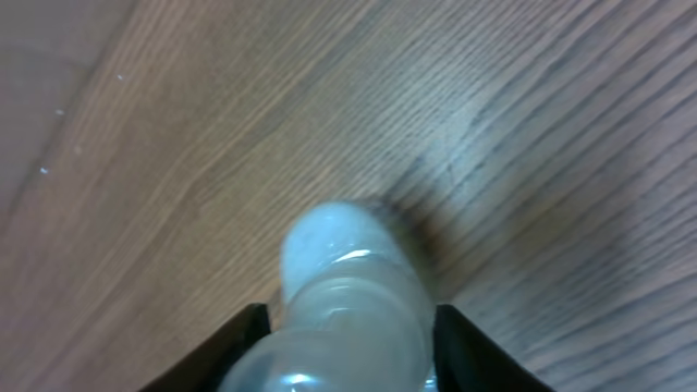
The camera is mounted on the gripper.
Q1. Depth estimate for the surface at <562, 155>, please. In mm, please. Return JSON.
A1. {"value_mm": 178}

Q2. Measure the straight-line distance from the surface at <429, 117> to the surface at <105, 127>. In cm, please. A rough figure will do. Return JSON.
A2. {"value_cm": 28}

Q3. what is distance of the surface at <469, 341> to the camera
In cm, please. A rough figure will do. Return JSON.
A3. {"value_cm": 7}

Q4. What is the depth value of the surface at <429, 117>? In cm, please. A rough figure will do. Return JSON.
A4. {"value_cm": 20}

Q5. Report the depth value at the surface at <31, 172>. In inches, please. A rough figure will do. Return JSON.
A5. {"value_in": 14}

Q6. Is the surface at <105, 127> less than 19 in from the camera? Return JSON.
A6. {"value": true}

